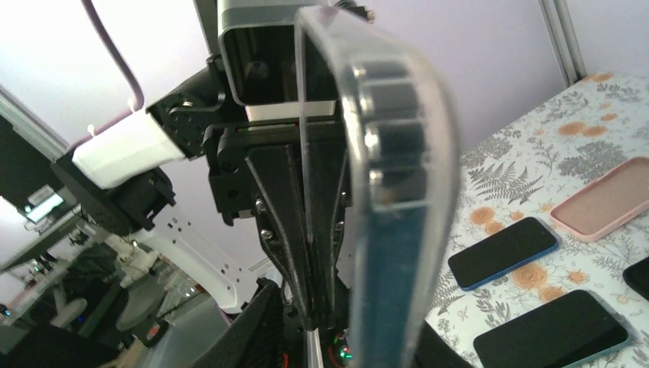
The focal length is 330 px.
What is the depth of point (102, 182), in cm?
38.6
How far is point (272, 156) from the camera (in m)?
0.148
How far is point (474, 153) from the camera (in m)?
0.716
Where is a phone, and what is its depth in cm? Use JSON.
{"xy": [523, 241], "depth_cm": 47.5}
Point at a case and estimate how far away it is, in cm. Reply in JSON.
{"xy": [611, 201], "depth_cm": 44.5}
